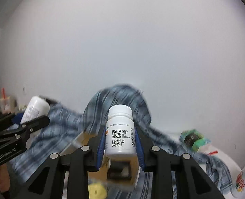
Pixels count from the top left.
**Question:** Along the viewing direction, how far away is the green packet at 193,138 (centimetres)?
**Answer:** It's roughly 35 centimetres from the lens.

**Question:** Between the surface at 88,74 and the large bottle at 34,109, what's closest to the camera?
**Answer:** the large bottle at 34,109

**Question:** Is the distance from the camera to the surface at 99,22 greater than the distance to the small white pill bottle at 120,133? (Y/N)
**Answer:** Y

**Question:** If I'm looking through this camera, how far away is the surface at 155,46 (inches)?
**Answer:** It's 16 inches away.

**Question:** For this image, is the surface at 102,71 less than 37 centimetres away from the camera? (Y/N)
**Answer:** N

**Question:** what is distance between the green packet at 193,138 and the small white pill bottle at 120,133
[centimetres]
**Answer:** About 42 centimetres.

